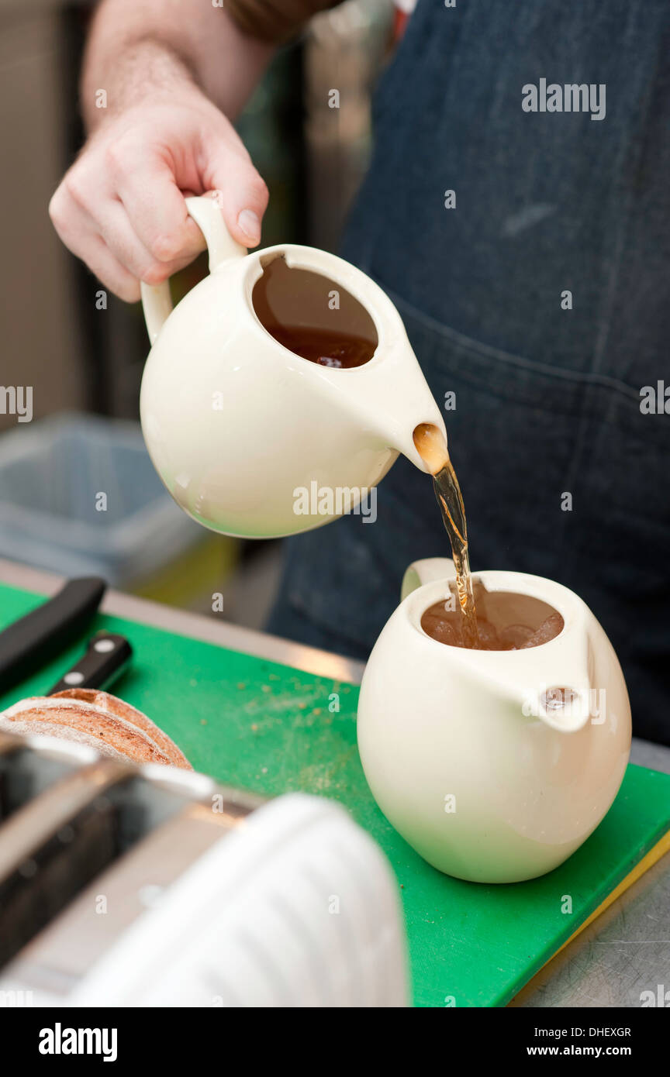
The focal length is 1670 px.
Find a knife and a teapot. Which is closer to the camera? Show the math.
Knife: pixel (97, 663), depth ~ 89.1 cm
Teapot: pixel (269, 397), depth ~ 71.7 cm
Comparison: 71.7 < 89.1
Closer to the camera: teapot
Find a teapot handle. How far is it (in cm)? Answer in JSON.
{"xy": [215, 259], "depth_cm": 78.5}
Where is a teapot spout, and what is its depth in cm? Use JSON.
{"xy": [398, 404], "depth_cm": 71.8}
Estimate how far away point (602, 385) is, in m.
0.99
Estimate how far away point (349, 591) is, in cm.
114.5
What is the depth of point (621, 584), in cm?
102.2
